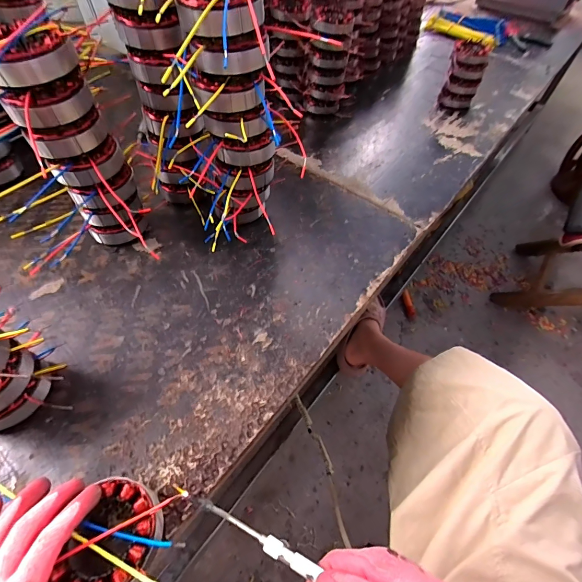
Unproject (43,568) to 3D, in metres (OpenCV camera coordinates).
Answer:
(-0.179, 0.201, 0.240)

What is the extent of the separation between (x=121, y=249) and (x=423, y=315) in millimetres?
923

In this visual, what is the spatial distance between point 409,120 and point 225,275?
0.647m

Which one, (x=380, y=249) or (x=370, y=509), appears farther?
(x=370, y=509)

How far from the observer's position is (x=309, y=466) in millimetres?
845

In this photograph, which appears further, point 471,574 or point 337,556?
point 471,574

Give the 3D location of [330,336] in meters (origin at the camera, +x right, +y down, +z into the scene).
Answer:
(0.053, 0.061, 0.443)

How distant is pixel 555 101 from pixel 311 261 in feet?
6.594

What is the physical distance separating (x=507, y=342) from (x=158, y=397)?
109.9cm

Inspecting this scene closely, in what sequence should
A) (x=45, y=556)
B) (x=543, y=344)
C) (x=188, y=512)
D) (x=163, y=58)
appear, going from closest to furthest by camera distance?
1. (x=45, y=556)
2. (x=188, y=512)
3. (x=163, y=58)
4. (x=543, y=344)

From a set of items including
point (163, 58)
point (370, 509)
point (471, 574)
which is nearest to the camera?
point (471, 574)

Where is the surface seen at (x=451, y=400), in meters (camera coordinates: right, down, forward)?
(0.259, 0.178, 0.535)

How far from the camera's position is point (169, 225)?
559 mm

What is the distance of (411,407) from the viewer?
60.9 cm

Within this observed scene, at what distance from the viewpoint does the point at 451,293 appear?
1.161 metres

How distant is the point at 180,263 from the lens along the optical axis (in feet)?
1.666

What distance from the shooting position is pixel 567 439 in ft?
1.388

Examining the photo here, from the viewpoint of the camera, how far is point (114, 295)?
0.466 metres

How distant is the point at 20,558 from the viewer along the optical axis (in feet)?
0.790

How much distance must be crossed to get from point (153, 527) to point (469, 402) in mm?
446

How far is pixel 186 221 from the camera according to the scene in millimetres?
564

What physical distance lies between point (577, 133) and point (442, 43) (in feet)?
2.765

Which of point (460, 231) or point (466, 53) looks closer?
point (466, 53)
